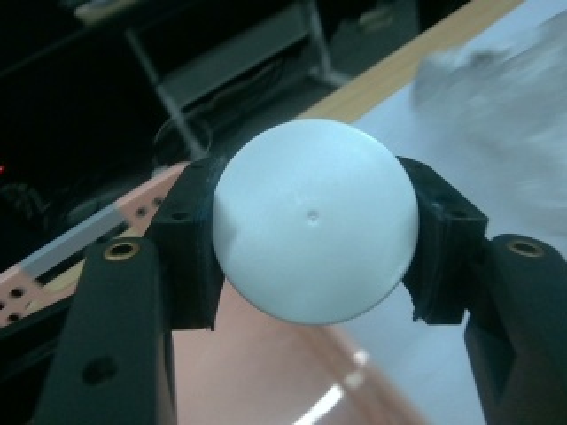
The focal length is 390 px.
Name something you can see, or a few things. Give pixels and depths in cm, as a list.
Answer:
- white ball (316, 220): 8.9 cm

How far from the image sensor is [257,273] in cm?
8.9

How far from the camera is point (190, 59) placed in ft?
5.18

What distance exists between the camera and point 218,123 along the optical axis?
6.336 feet

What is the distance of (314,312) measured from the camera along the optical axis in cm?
8.8

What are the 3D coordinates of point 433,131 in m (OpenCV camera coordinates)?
(0.141, -0.076, 0.361)

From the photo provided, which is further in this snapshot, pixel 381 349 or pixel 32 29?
pixel 32 29

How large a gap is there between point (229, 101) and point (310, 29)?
1.861 feet

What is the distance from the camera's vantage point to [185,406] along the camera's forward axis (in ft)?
0.82

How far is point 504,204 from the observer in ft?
0.93

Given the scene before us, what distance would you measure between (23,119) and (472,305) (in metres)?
1.83

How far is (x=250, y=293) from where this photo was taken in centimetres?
9.0

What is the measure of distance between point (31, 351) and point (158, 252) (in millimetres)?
29

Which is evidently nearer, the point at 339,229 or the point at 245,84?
the point at 339,229

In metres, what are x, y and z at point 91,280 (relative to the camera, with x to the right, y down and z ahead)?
(-0.035, 0.012, 0.070)

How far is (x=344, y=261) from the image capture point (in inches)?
3.47

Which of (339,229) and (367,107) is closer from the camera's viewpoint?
(339,229)

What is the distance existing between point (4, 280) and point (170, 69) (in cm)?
144.0
